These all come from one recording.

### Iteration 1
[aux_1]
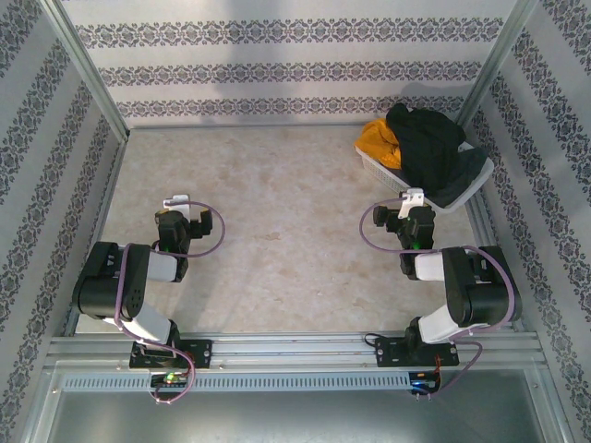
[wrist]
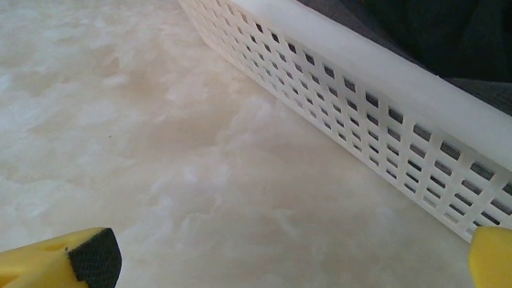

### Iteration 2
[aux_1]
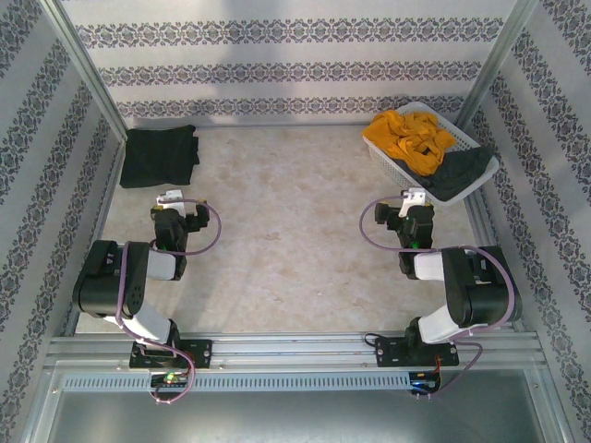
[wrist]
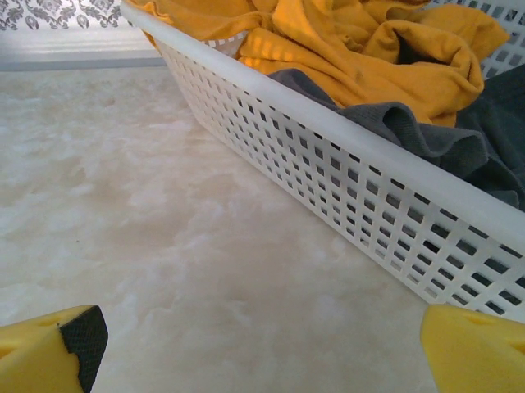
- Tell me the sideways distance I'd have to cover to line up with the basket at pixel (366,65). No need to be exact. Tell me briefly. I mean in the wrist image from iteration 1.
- Best guess: 20 mm right.
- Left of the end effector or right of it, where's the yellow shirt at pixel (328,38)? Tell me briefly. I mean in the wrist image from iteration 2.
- Going by the photo, right.
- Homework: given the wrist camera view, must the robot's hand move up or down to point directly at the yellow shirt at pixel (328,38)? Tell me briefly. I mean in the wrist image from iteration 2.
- Up, in the image.
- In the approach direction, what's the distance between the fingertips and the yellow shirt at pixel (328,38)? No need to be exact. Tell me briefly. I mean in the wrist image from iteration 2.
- The yellow shirt at pixel (328,38) is 154 mm ahead.
